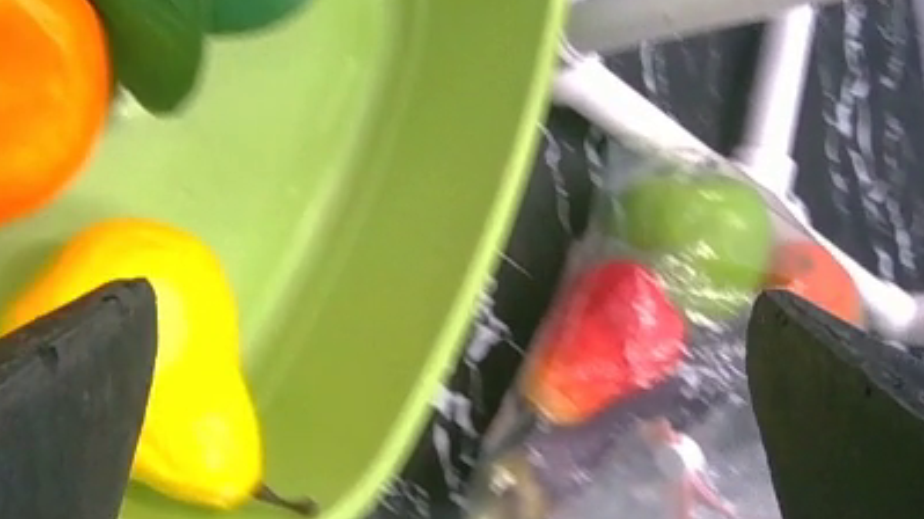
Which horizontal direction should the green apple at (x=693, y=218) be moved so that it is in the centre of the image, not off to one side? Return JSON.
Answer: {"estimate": "left"}
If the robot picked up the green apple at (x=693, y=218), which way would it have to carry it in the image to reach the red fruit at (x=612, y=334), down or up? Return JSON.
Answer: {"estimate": "down"}
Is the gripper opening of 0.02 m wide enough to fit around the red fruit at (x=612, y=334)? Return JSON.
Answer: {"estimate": false}
